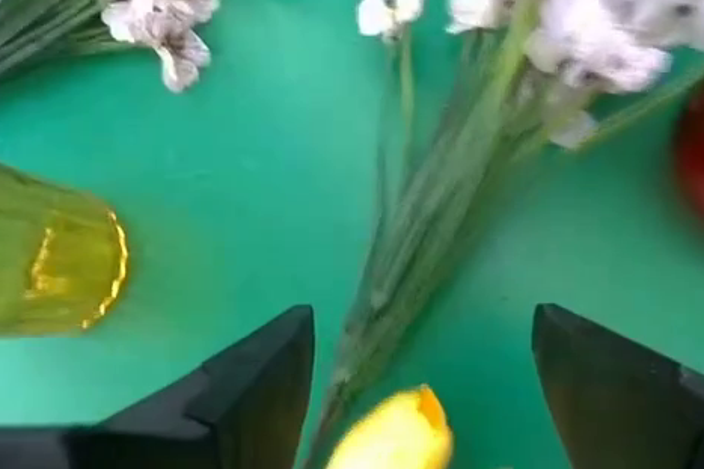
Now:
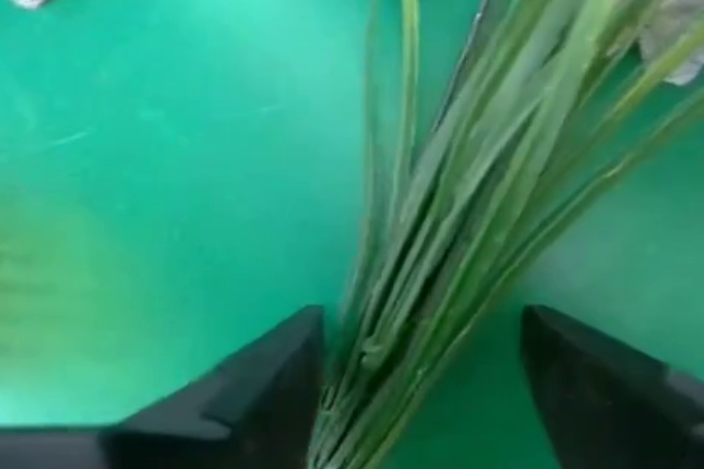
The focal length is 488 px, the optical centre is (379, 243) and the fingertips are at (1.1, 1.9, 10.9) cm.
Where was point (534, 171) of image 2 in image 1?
[470, 193]
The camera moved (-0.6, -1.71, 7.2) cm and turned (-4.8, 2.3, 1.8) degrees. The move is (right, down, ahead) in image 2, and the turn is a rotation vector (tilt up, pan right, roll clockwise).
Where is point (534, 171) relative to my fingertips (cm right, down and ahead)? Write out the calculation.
Match in image 1: (470, 193)
Lens distortion: small
Corrected for the turn = (470, 193) rotated by (4.8, -2.3, -1.8) degrees = (449, 149)
Parallax in x = 449 - 534 = -85 px
Pixels from centre = 449 - 379 = 70 px
Depth = (focal length · move right - pixels from centre · move ahead) / parallax = (488 · (-0.6) - 70 · 7.2) / (-85) = (-292.8 - 504) / (-85) = -796.8 / (-85) = 9.4 cm
Right of the camera = (x - centre x) · depth / focal length = (534 - 379) · 9.4 / 488 = 3.0 cm
Down from the camera = (y - centre y) · depth / focal length = (171 - 243) · 9.4 / 488 = -1.4 cm
From the fingertips = (right, down, depth) - fingertips = (3.0, -1.4, 9.4) - (1.1, 1.9, 10.9) = (1.9, -3.3, -1.5) cm
If I closed now, would that point be between the fingertips? no
